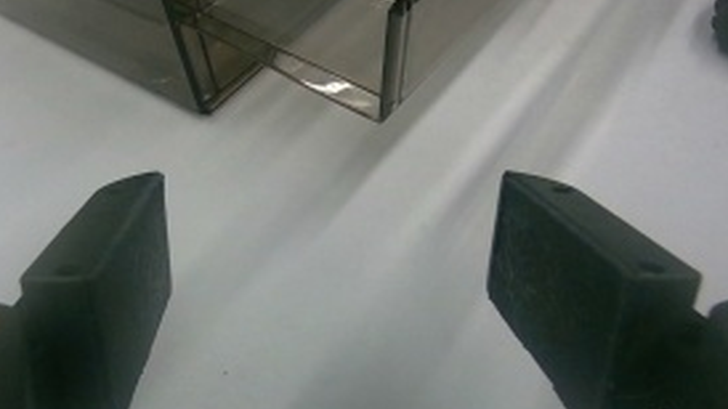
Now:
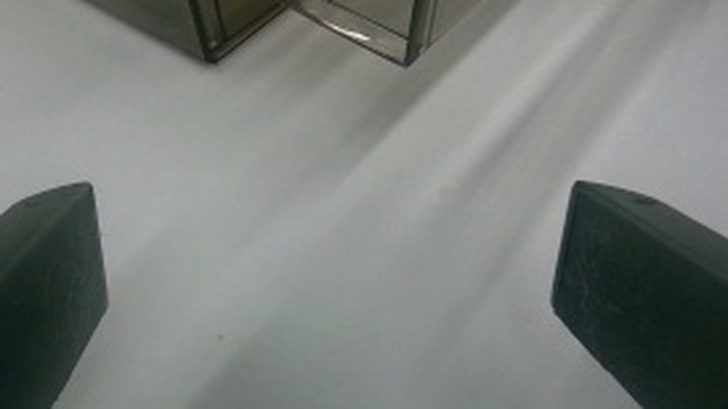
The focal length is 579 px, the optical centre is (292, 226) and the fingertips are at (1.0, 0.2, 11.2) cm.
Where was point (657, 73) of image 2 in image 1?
[614, 108]
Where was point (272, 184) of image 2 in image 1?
[266, 228]
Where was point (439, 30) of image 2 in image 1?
[409, 87]
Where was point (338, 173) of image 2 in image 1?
[327, 214]
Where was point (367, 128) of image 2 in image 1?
[351, 171]
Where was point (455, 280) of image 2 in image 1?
[435, 309]
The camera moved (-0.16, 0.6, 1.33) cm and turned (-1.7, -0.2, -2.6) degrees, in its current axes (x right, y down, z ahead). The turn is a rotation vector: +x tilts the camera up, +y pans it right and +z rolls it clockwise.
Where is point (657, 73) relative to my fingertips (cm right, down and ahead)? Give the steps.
In image 1: (614, 108)
Lens distortion: small
Without the rotation = (614, 108) rotated by (1.7, 0.2, 2.6) degrees = (624, 105)
Parallax in x = 624 − 657 = -33 px
Pixels from centre = 624 − 292 = 332 px
Depth = (focal length × move right − pixels from centre × move ahead) / parallax = (579 × (-0.16) − 332 × 1.33) / (-33) = (-92.64 − 441.56) / (-33) = -534.2 / (-33) = 16.2 cm
Right of the camera = (x − centre x) × depth / focal length = (657 − 292) × 16.2 / 579 = 10.2 cm
Down from the camera = (y − centre y) × depth / focal length = (73 − 226) × 16.2 / 579 = -4.3 cm
From the fingertips = (right, down, depth) − fingertips = (10.2, -4.3, 16.2) − (1.0, 0.2, 11.2) = (9.2, -4.5, 5.0) cm
Between the fingers? no
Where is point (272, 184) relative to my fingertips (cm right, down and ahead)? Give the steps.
In image 1: (266, 228)
Lens distortion: small
Without the rotation = (266, 228) rotated by (1.7, 0.2, 2.6) degrees = (268, 210)
Parallax in y = 210 − 184 = 26 px
Pixels from centre = 210 − 226 = -16 px
Depth = (focal length × move down − pixels from centre × move ahead) / parallax = (579 × 0.6 − (-16) × 1.33) / 26 = (347.4 − (-21.28)) / 26 = 368.68 / 26 = 14.2 cm
Right of the camera = (x − centre x) × depth / focal length = (272 − 292) × 14.2 / 579 = -0.5 cm
Down from the camera = (y − centre y) × depth / focal length = (184 − 226) × 14.2 / 579 = -1.0 cm
From the fingertips = (right, down, depth) − fingertips = (-0.5, -1.0, 14.2) − (1.0, 0.2, 11.2) = (-1.5, -1.2, 3.0) cm
Between the fingers? no
